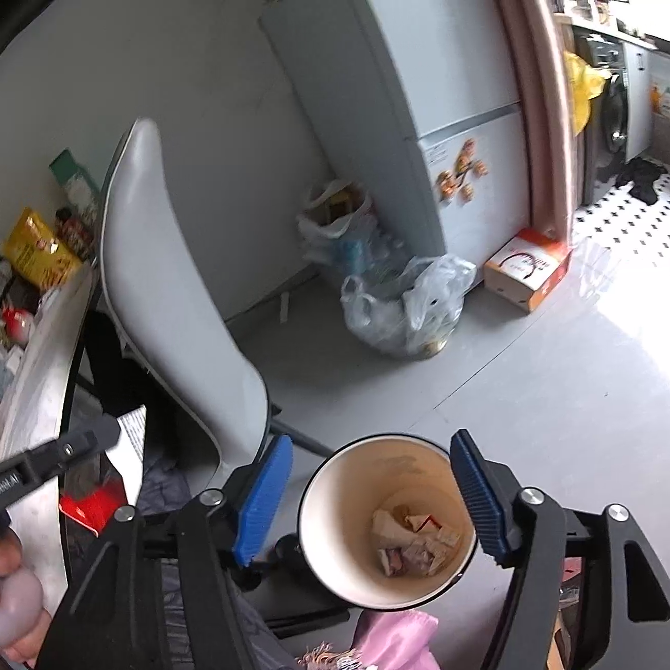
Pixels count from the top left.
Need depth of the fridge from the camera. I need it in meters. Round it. approx. 0.49 m
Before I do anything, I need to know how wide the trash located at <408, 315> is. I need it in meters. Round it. approx. 0.34 m
